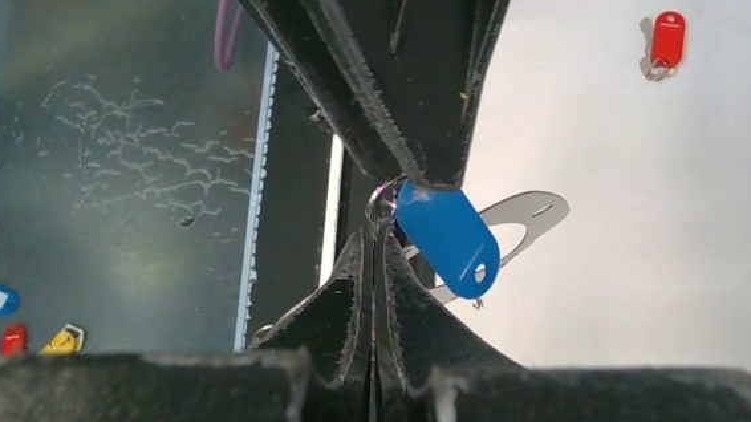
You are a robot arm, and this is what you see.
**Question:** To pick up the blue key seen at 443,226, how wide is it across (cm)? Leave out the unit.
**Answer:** 2.1

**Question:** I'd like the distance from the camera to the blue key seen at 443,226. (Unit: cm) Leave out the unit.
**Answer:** 16.6

